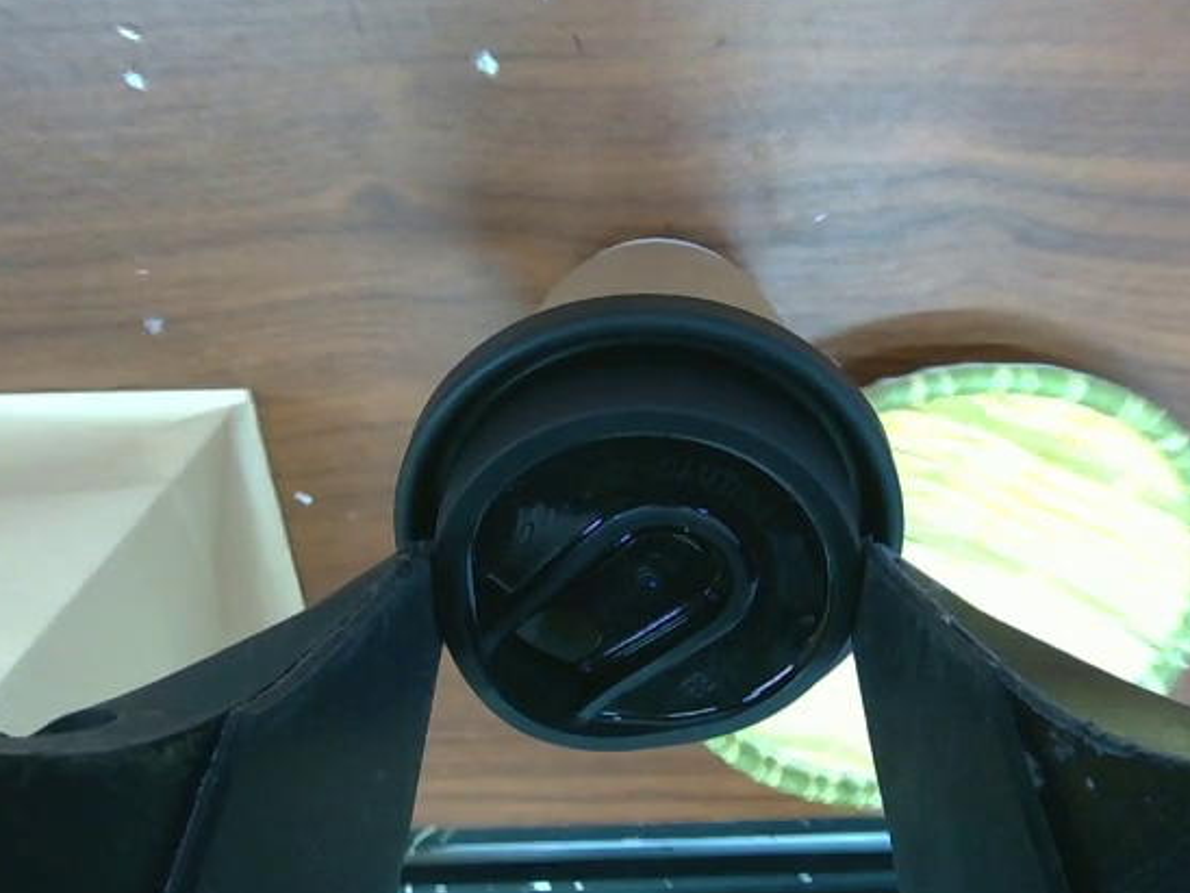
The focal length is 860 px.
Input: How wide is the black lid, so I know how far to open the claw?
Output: 7.6 centimetres
